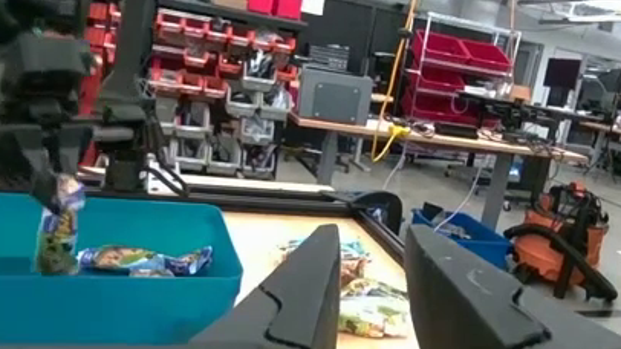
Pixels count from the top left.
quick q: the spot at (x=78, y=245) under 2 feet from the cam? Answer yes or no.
yes
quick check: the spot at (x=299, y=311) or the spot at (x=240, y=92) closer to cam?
Should be the spot at (x=299, y=311).
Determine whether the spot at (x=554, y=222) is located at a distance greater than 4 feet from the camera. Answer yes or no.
yes
